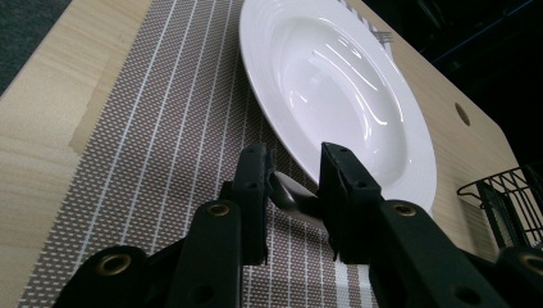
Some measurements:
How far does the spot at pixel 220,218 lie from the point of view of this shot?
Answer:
67 millimeters
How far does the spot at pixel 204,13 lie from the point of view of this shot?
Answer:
200 millimeters
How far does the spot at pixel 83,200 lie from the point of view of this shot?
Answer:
112 millimeters
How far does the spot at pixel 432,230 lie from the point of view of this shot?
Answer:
63 millimeters
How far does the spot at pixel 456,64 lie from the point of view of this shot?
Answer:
2166 millimeters
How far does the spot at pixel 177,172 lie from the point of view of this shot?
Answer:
141 millimeters
